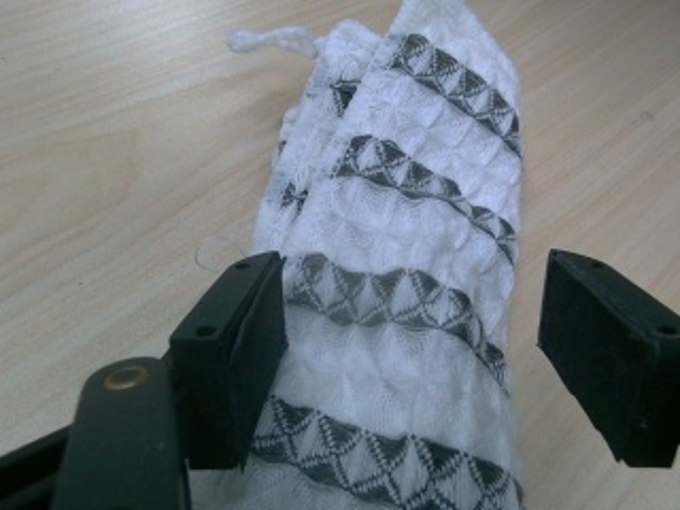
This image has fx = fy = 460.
The real-world distance between point [5, 64] and point [545, 230] is approximately 19 cm.
The camera is separated from point [545, 230] by 16 cm.
Checking point [423, 381] against point [336, 73], the one with less depth is point [423, 381].
The picture puts point [5, 64] at a depth of 16 cm.
The depth at point [564, 368] is 9 cm.
